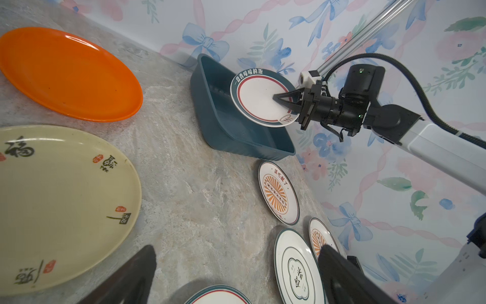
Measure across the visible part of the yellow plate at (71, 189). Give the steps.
Physical size ≈ 15.1 cm
Edge pixels: (70, 128), (70, 279)
Size in the image = 279 - 128 = 151 px
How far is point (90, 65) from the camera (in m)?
0.273
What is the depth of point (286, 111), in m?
0.428
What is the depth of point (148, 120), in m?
0.308
